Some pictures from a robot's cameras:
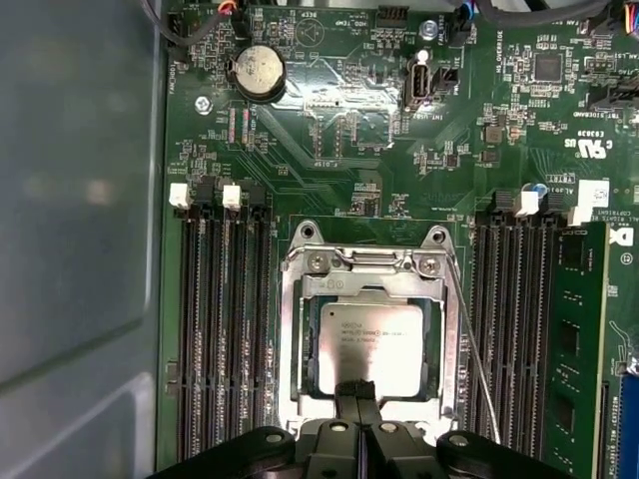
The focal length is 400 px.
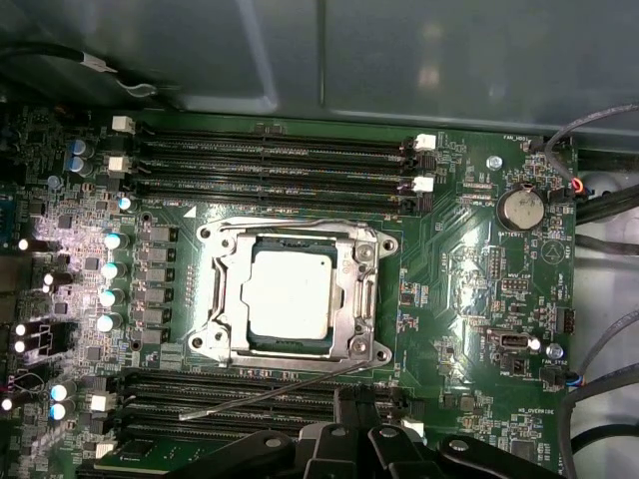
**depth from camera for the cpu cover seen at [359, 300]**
194 millimetres from the camera.

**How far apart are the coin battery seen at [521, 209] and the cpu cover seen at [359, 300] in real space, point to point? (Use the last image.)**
About 93 millimetres.

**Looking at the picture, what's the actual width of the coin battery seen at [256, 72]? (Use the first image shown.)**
Maybe 22 millimetres.

